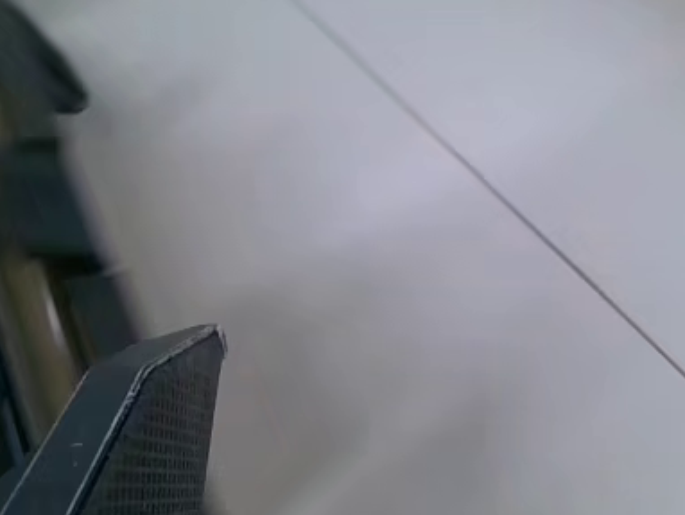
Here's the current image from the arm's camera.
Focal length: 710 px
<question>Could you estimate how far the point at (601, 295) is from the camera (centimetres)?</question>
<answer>30.3 cm from the camera.</answer>
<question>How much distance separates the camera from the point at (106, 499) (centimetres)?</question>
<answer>Looks like 6.3 cm.</answer>
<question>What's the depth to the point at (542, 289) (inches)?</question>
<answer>Roughly 11.6 in.</answer>
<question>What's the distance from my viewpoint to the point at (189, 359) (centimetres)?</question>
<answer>Estimated at 8.9 cm.</answer>
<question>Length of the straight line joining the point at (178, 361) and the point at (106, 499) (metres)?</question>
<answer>The distance is about 0.023 m.</answer>
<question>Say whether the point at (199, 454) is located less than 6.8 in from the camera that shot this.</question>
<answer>yes</answer>
